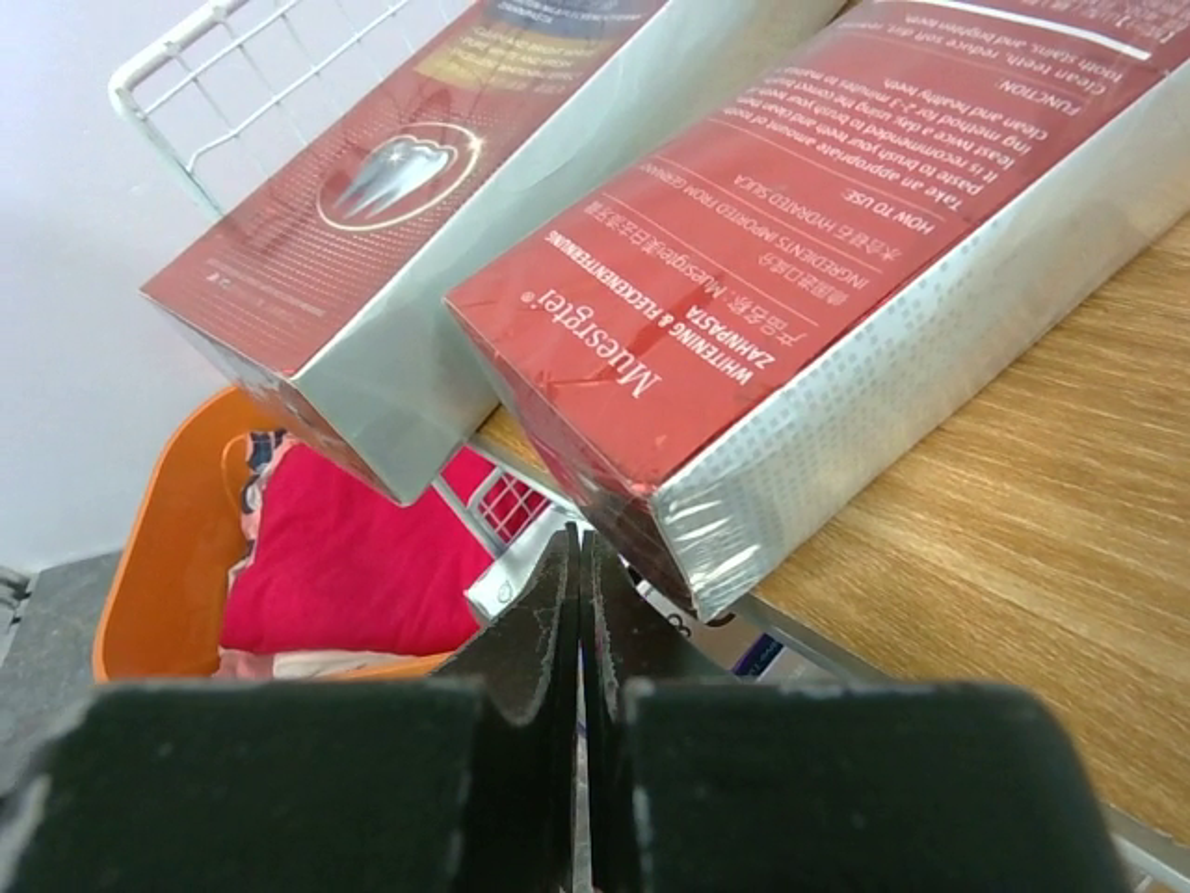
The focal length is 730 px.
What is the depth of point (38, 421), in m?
0.632
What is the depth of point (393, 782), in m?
0.031
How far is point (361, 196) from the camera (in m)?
0.140
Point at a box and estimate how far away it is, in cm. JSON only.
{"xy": [757, 315], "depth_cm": 9.3}
